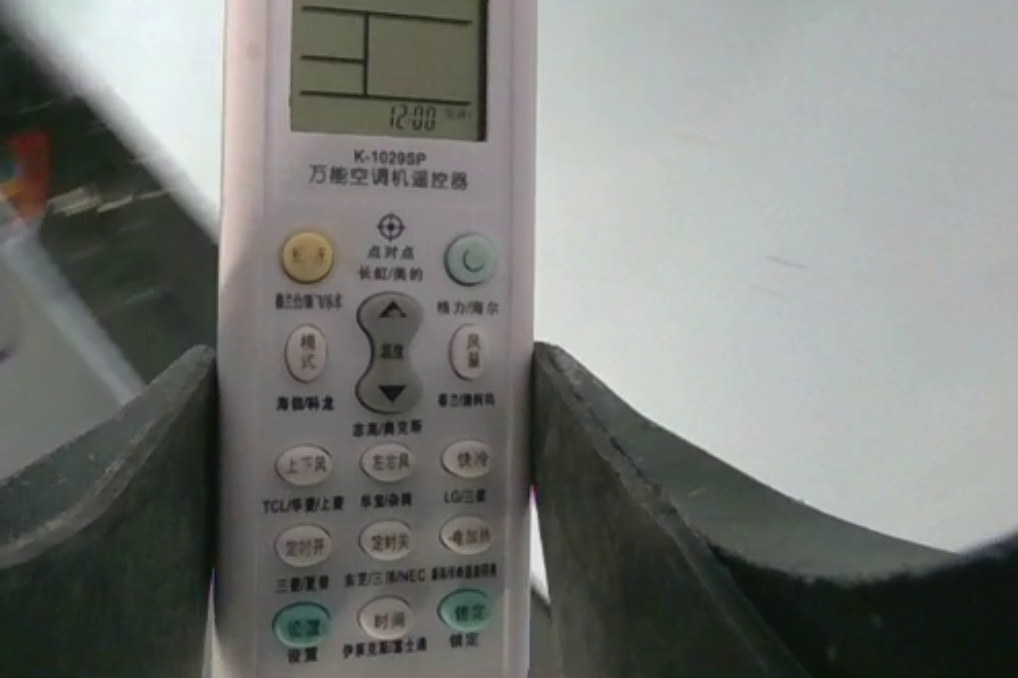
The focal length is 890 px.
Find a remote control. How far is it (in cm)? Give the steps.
Position in the image: (371, 590)
Endpoints: (219, 306), (530, 310)
Size in the image = sqrt((530 - 219)**2 + (310 - 306)**2) = 311 px
Physical size ~ 4.6 cm
Distance from the camera = focal length * physical size / size in the image = 890 * 4.6 / 311 = 13.2 cm
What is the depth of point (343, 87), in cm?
12.8
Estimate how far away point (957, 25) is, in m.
0.233
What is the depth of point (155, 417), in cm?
10.5
